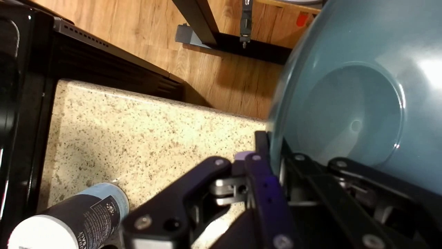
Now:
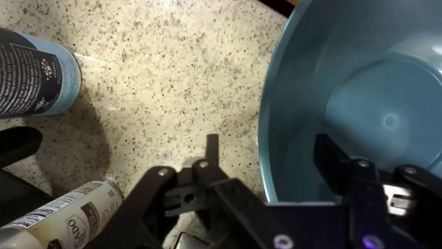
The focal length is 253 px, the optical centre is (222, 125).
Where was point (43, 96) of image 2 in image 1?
[113, 225]
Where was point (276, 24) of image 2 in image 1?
[239, 124]
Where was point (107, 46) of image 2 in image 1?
[138, 173]
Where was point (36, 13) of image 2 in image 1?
[87, 167]
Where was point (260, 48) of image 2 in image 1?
[235, 142]
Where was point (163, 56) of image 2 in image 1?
[175, 168]
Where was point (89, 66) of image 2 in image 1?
[130, 189]
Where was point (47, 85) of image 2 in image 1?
[113, 218]
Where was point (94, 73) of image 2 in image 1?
[135, 192]
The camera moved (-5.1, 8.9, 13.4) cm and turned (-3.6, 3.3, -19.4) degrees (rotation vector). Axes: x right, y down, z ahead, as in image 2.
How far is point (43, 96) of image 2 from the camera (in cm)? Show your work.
Match in image 1: (113, 225)
Lens distortion: small
With the camera's turn undone = (113, 225) rotated by (3.6, -3.3, 19.4) degrees = (73, 166)
Parallax in y = 166 - 96 = 70 px
Pixels from centre = 166 - 125 = 41 px
Depth = (focal length × move down - pixels from centre × move ahead) / parallax = (253 × 8.9 - 41 × 13.4) / 70 = (2251.7 - 549.4) / 70 = 1702.3 / 70 = 24.3 cm
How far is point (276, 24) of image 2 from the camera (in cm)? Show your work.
Match in image 1: (239, 124)
Lens distortion: small
With the camera's turn undone = (239, 124) rotated by (3.6, -3.3, 19.4) degrees = (227, 112)
Parallax in y = 112 - 24 = 88 px
Pixels from centre = 112 - 125 = -13 px
Depth = (focal length × move down - pixels from centre × move ahead) / parallax = (253 × 8.9 - (-13) × 13.4) / 88 = (2251.7 - (-174.2)) / 88 = 2425.9 / 88 = 27.6 cm
